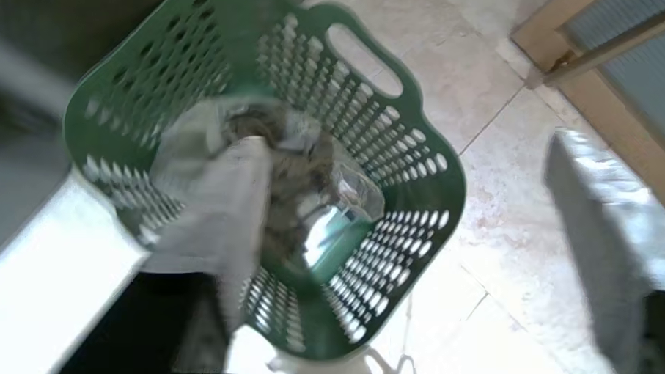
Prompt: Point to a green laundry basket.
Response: (411, 191)

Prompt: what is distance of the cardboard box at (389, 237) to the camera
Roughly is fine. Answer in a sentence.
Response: The camera can't see the cardboard box from here.

